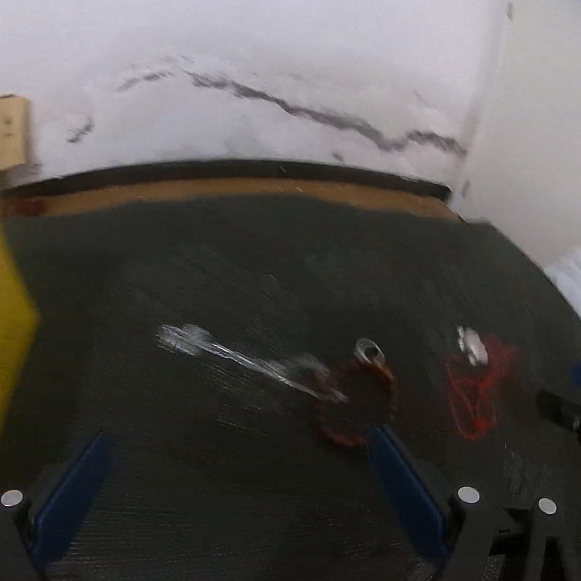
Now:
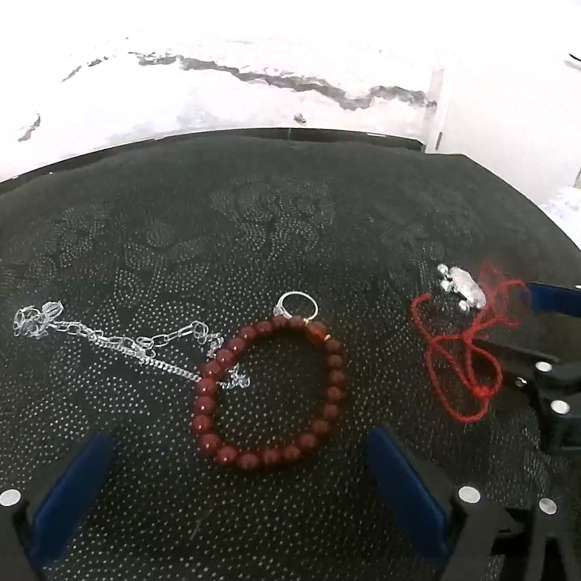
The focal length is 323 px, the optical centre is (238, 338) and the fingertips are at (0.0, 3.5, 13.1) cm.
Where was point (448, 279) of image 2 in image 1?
[463, 339]
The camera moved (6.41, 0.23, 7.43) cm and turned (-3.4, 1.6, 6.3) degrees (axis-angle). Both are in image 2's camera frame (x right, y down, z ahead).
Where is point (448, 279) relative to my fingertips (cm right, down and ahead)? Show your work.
Same point in image 1: (463, 339)
Lens distortion: too large to triangulate
Depth by eye ~ 16.8 cm
Right of the camera ~ 13.1 cm
Down from the camera ~ -3.7 cm
Offset = (right, down, depth) - fingertips = (13.1, -3.7, 16.8) - (0.0, 3.5, 13.1) = (13.1, -7.2, 3.7) cm
Is that point where the fingertips would close? no
